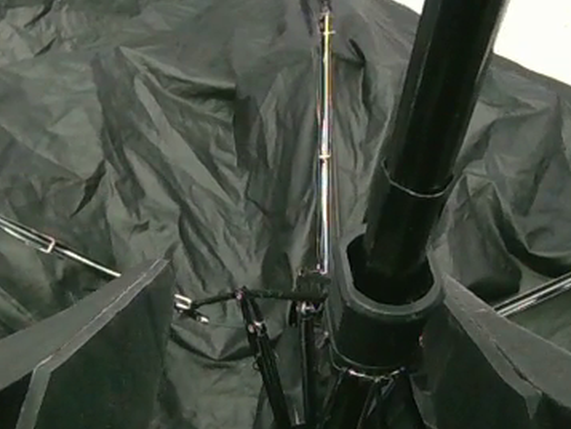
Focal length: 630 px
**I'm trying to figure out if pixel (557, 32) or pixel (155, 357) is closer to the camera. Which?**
pixel (155, 357)

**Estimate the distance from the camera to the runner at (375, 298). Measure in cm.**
12.8 cm

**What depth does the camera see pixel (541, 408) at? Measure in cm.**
7.2 cm

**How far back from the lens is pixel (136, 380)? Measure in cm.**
12.7 cm

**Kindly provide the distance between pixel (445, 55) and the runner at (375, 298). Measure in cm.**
5.9 cm

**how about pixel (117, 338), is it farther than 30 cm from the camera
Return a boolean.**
false

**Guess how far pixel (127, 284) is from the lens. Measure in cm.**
12.9 cm

